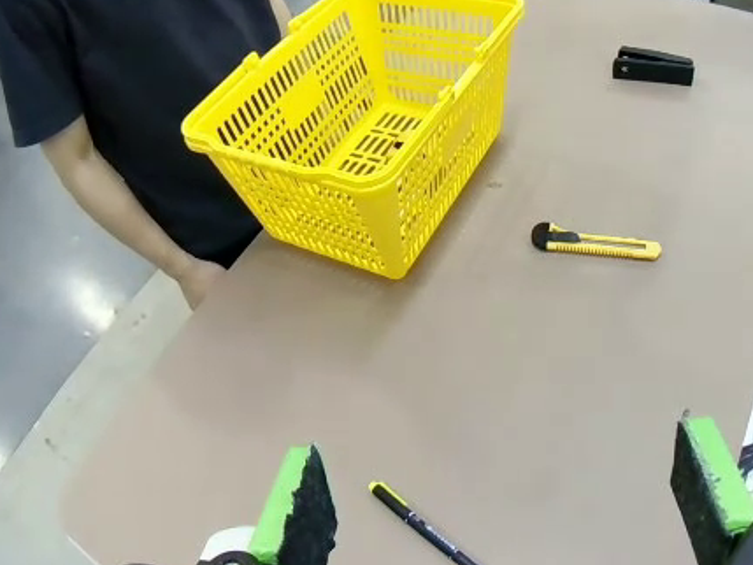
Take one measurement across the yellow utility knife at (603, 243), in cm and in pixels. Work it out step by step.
Real size ≈ 14.5 cm
Edge pixels: (532, 235), (661, 251)
Size in pixels = √((661 - 532)² + (251 - 235)²) = 130 px
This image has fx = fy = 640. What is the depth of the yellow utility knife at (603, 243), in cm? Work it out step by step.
Distance from the camera = focal length · real size / size in pixels = 640 · 14.5 / 130 = 71.4 cm
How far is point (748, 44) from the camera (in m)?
0.939
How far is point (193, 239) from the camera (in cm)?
89.3
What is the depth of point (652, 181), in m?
0.757
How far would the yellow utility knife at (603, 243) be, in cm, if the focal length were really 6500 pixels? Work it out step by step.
Distance from the camera = focal length · real size / size in pixels = 6500 · 14.5 / 130 = 725.0 cm
